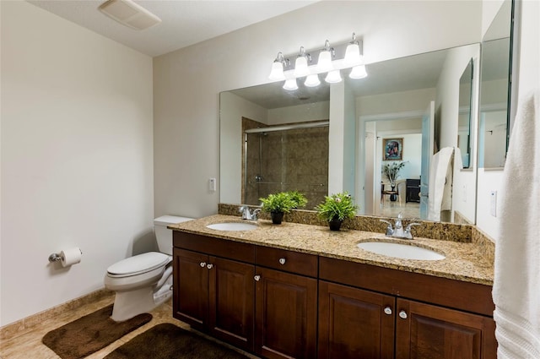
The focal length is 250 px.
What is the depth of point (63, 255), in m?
2.04
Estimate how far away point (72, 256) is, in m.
2.07
